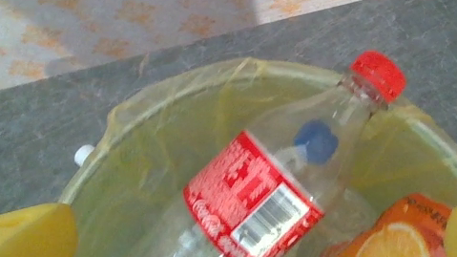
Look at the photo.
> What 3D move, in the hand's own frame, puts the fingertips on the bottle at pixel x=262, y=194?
Right: 0.1 centimeters / down: 4.9 centimeters / forward: 6.3 centimeters.
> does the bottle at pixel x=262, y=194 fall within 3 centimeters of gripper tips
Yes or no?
No.
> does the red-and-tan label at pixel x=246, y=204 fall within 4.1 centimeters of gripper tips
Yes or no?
No.
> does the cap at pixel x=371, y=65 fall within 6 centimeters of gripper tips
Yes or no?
No.
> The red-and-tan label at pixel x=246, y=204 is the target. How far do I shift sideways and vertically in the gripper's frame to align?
Left: 0.6 centimeters / down: 5.3 centimeters.
